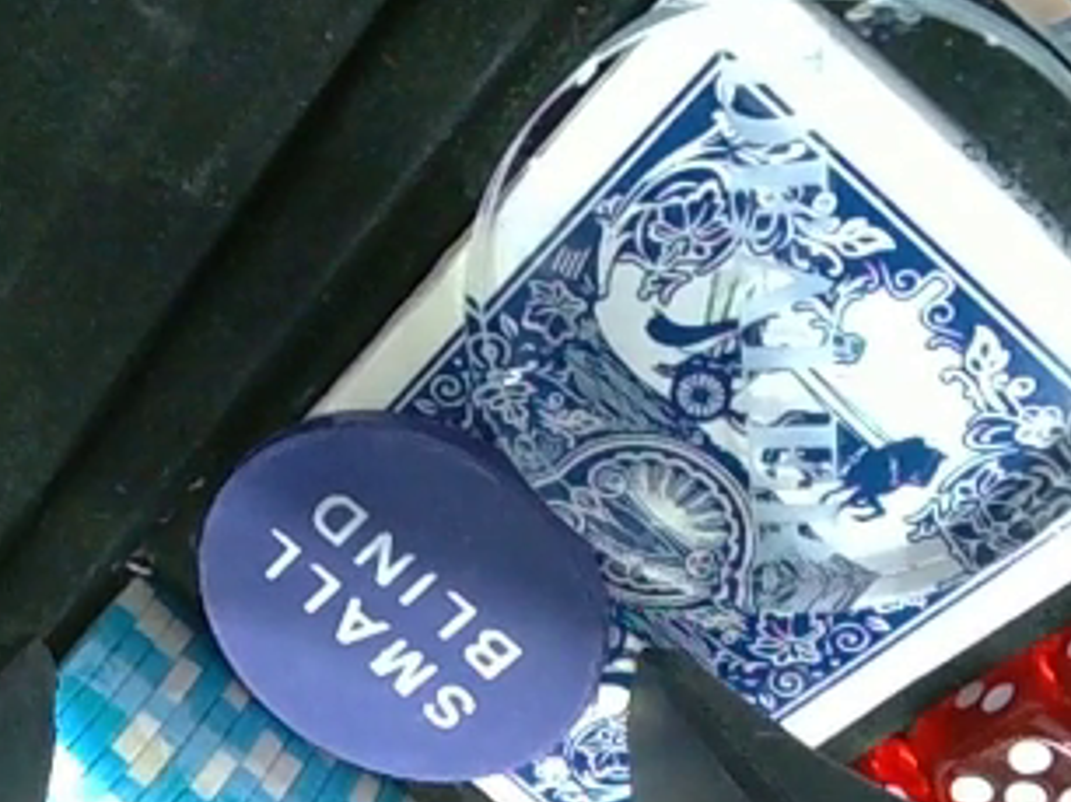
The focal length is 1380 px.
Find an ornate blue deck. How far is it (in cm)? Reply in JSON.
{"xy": [813, 358], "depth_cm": 12.2}
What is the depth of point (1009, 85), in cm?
10.7
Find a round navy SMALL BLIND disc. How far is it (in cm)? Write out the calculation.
Location: (397, 604)
Edges: (252, 451), (551, 751)
Size in the image = sqrt((551 - 252)^2 + (751 - 451)^2) = 424 px
Real size: about 4.8 cm
Depth = focal length * real size / size in the image = 1380 * 4.8 / 424 = 15.6 cm
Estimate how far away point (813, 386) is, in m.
0.124
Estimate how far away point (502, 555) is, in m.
0.145
